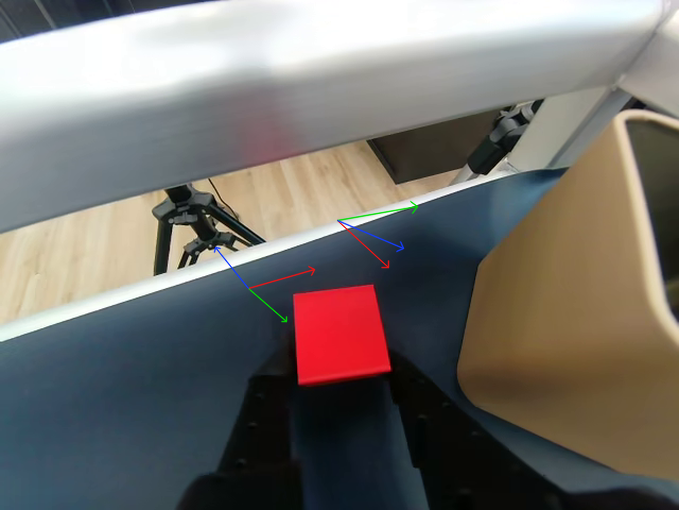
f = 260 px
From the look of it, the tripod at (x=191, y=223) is 42 cm from the camera.
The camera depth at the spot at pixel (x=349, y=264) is 13 cm.
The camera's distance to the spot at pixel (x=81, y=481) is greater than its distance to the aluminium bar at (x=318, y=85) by 2 cm.
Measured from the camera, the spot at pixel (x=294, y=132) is 8 cm away.
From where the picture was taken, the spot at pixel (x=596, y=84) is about 12 cm away.
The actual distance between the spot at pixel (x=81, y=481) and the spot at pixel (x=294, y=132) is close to 15 cm.
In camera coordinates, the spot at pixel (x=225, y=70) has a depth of 7 cm.
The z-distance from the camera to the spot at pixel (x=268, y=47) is 7 cm.
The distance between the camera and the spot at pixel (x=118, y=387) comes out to 11 cm.
